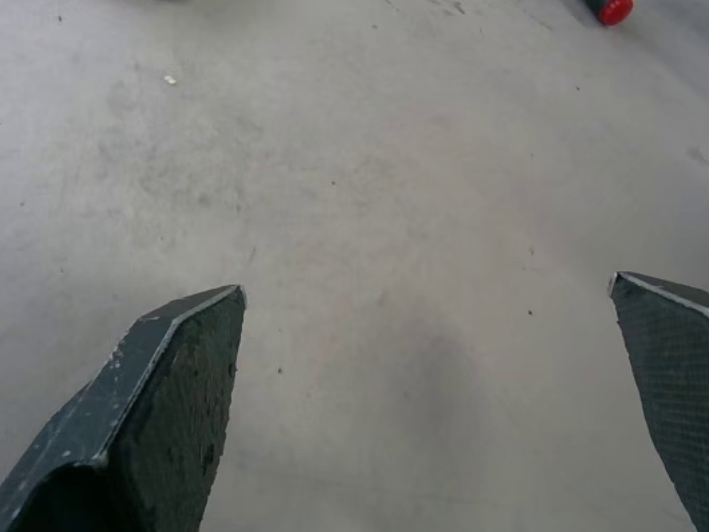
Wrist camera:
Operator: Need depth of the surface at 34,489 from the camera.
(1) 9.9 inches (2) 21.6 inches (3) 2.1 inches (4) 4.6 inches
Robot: (3) 2.1 inches
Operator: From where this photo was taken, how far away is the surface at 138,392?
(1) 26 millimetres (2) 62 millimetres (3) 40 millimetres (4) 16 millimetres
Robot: (2) 62 millimetres
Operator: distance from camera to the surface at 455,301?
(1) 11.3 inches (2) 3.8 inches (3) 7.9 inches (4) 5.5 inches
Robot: (4) 5.5 inches
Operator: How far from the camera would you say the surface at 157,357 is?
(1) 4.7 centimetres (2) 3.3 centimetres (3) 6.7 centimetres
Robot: (3) 6.7 centimetres
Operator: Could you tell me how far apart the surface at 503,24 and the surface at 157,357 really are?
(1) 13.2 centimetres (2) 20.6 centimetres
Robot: (2) 20.6 centimetres
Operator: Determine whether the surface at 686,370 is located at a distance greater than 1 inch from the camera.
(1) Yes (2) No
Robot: (1) Yes
